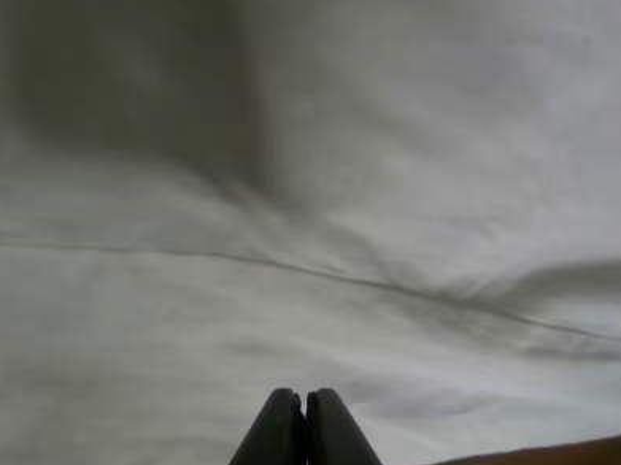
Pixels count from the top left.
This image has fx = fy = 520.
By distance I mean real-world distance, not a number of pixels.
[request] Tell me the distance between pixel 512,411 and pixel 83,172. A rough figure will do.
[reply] That's roughly 16cm.
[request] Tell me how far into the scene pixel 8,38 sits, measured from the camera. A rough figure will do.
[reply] Roughly 10cm from the viewpoint.
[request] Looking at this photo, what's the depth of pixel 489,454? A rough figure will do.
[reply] Close to 19cm.
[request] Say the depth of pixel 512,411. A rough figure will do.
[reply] 18cm.
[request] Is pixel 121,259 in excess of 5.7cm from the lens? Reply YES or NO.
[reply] YES
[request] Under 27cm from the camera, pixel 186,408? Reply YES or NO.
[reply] YES
